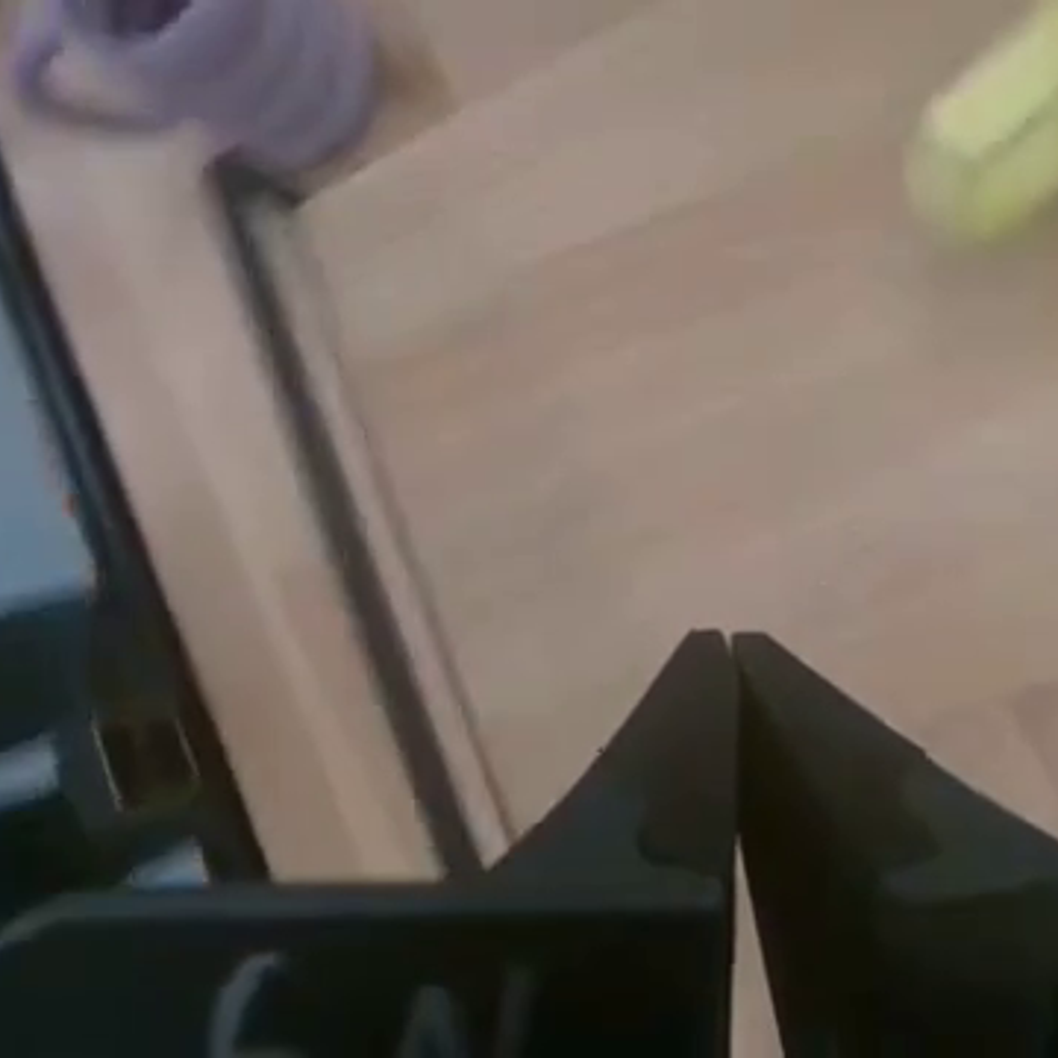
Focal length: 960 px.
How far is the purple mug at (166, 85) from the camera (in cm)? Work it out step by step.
Actual span ~ 14.3 cm
Opposite edges: (16, 85), (371, 85)
Span in the image = 371 - 16 = 355 px
Depth = focal length * actual span / span in the image = 960 * 14.3 / 355 = 38.7 cm
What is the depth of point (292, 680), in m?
0.449
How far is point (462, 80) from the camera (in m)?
0.428
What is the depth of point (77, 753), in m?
0.410
